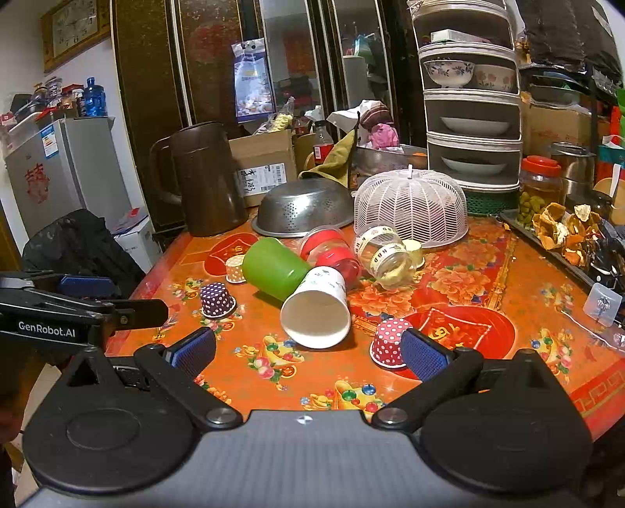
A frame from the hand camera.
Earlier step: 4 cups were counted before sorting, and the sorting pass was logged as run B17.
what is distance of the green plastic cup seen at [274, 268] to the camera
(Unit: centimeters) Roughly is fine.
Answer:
37 centimeters.
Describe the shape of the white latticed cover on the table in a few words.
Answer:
A rounded dome
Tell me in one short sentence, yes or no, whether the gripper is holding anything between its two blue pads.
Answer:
No, the space between the blue pads is empty.
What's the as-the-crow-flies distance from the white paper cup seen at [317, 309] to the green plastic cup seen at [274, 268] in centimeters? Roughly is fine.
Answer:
10 centimeters.
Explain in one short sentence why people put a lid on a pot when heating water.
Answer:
A lid traps heat and steam, so the water boils sooner.
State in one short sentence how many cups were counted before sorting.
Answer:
4 cups were counted before sorting.
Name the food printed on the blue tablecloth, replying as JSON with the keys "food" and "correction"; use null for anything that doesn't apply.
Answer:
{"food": null, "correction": "The tablecloth is orange and red, not blue, and its printed pattern includes flowers."}
